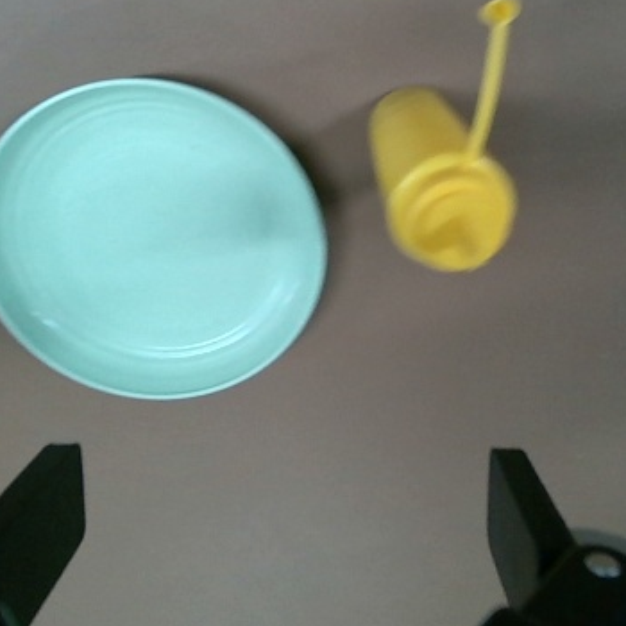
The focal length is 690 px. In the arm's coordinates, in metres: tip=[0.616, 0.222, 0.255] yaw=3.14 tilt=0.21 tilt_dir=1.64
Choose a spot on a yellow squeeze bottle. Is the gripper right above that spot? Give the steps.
Yellow squeeze bottle: pixel (448, 195)
Spot straight below the gripper: (308, 184)
Gap right in the picture ≈ 0.054 m
Gap up in the picture ≈ 0.032 m
Picture right, in the arm's axes = (cos(yaw), sin(yaw)) = (cos(3.14), sin(3.14)) = (-1.000, 0.002)
Picture up, in the arm's axes = (-sin(yaw), cos(yaw)) = (-0.002, -1.000)
Move = gap right × picture right + gap up × picture up = 0.054 × (-1.000, 0.002) + 0.032 × (-0.002, -1.000) = (-0.054, -0.032) m
Goal = tip + move = (0.616, 0.222) + (-0.054, -0.032) = (0.562, 0.190) m
Length of the move = √((-0.054)² + (-0.032)²) = 0.063 m
Lined up (within 0.02 m)? 0.063 ≥ 0.02, so no
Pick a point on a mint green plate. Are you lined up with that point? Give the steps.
Mint green plate: pixel (149, 240)
Spot straight below the gripper: (308, 184)
Gap right in the picture ≈ -0.097 m
Gap up in the picture ≈ -0.039 m
Picture right, in the arm's axes = (cos(yaw), sin(yaw)) = (cos(3.14), sin(3.14)) = (-1.000, 0.002)
Picture up, in the arm's axes = (-sin(yaw), cos(yaw)) = (-0.002, -1.000)
Move = gap right × picture right + gap up × picture up = -0.097 × (-1.000, 0.002) + (-0.039) × (-0.002, -1.000) = (0.097, 0.039) m
Goal = tip + move = (0.616, 0.222) + (0.097, 0.039) = (0.713, 0.261) m
Length of the move = √(0.097² + 0.039²) = 0.105 m
Lined up (within 0.02 m)? 0.105 ≥ 0.02, so no
